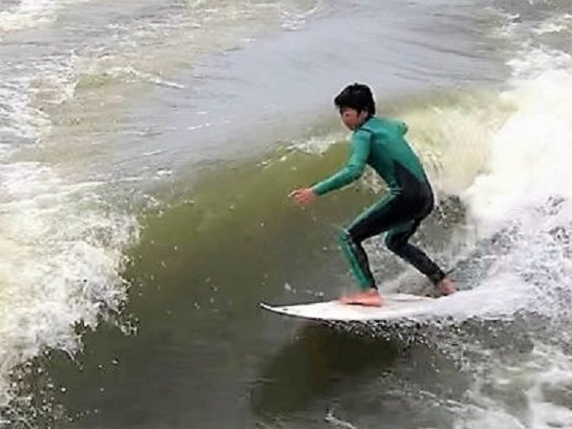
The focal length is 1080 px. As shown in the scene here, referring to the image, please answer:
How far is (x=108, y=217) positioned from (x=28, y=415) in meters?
3.22

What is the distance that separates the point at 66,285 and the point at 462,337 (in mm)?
3378

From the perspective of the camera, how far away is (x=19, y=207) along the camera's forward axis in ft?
35.3

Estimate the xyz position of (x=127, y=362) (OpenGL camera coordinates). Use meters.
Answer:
(-1.24, -1.16, -8.49)

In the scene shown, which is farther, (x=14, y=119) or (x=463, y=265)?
(x=14, y=119)

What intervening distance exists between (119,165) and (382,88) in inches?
164

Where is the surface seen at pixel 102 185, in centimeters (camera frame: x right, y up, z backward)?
(-193, 30, -1138)

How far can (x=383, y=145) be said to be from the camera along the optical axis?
27.8 feet

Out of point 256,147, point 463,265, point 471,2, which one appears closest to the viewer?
point 463,265

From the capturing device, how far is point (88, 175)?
11648mm

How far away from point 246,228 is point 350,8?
30.2ft

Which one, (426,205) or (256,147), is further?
(256,147)

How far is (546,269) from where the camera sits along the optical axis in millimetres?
9859

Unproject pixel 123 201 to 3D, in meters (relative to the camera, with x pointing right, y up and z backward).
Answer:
(-1.65, 0.13, -11.04)

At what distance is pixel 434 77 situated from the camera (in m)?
14.9

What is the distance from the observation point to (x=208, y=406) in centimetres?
795

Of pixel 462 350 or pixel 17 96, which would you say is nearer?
pixel 462 350

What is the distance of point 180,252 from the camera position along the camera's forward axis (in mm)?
10195

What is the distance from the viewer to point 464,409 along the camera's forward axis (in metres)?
7.83

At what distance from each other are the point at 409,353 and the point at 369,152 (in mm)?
1626

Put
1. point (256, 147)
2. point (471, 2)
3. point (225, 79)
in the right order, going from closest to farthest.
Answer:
point (256, 147), point (225, 79), point (471, 2)

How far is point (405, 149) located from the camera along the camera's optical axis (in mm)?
8625

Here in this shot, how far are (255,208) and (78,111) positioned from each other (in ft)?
11.7
